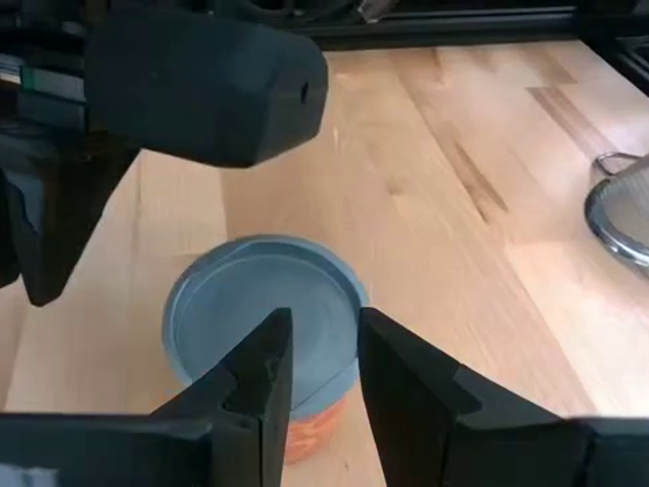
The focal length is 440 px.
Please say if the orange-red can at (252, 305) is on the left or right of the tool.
left
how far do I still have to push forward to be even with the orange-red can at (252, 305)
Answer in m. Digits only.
0.020
